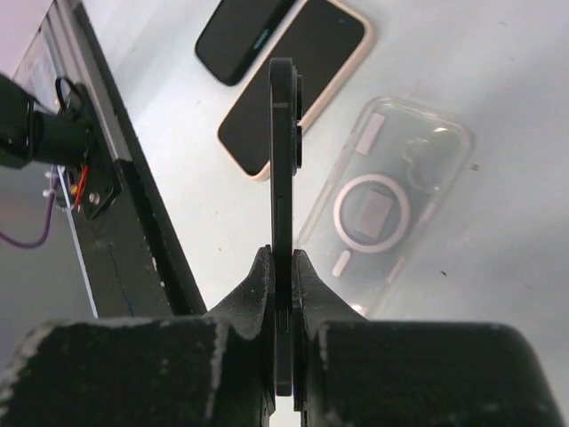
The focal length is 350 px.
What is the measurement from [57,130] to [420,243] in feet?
1.38

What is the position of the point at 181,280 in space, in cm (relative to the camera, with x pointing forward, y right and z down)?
(35.3, -10.8, 6.6)

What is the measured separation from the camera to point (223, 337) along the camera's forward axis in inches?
1.38

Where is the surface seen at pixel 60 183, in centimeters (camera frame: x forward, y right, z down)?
(49.4, -32.8, -4.6)

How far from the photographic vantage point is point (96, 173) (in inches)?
16.95

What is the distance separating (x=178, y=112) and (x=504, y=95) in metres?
0.30

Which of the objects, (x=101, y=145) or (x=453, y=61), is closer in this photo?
(x=453, y=61)

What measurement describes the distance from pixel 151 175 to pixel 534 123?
0.36 m

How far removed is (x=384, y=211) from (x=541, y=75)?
118 mm

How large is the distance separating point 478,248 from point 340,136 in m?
0.12

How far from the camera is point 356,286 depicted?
0.24 meters

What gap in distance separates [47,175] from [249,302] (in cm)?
55.9

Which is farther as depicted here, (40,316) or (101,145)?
(40,316)

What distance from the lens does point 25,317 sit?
0.53 metres

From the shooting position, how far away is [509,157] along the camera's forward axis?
20.1 centimetres

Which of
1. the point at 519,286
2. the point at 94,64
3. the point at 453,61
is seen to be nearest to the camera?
the point at 519,286

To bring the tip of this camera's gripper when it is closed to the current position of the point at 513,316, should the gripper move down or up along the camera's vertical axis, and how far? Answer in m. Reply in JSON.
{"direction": "down", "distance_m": 0.039}

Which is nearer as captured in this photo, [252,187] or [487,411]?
[487,411]

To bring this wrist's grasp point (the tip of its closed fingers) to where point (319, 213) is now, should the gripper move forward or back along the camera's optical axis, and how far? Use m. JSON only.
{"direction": "forward", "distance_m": 0.117}

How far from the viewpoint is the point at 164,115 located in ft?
1.26

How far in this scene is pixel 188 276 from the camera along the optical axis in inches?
13.68

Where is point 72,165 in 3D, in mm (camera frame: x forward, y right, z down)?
(437, -274, -64)

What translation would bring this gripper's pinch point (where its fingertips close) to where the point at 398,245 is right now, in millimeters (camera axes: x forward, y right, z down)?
(82, 75, 3)

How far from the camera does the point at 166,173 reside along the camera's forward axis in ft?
1.23

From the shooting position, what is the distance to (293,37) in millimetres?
282

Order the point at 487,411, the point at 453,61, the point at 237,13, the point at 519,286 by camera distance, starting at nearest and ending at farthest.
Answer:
the point at 487,411
the point at 519,286
the point at 453,61
the point at 237,13

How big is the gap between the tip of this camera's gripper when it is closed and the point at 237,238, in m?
0.17
